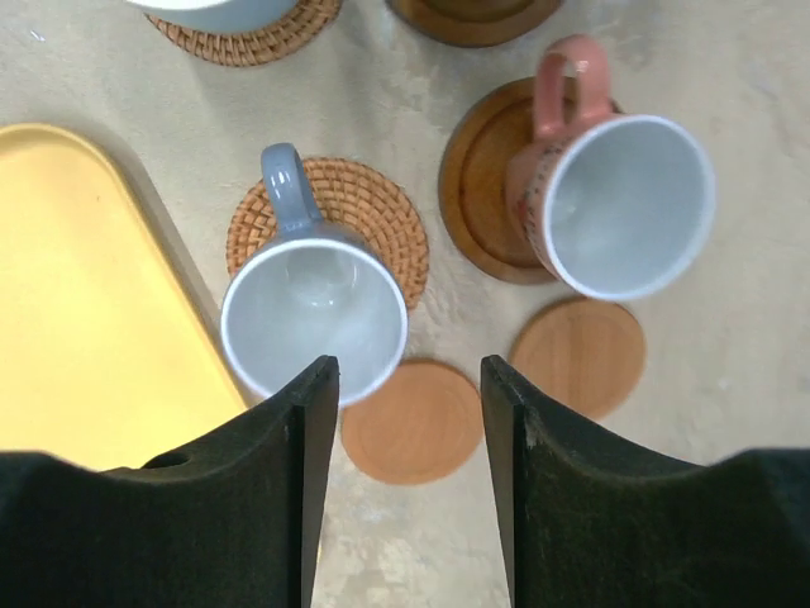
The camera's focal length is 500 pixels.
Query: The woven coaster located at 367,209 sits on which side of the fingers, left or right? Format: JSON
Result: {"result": "left"}
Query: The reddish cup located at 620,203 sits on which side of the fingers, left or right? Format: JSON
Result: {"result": "right"}
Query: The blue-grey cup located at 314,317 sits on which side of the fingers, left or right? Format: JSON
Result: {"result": "left"}
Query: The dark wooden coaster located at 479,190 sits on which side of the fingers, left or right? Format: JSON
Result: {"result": "right"}
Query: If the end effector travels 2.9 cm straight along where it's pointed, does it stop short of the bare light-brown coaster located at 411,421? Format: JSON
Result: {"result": true}
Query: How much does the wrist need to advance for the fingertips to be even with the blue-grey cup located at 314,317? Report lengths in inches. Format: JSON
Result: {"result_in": 3.1}
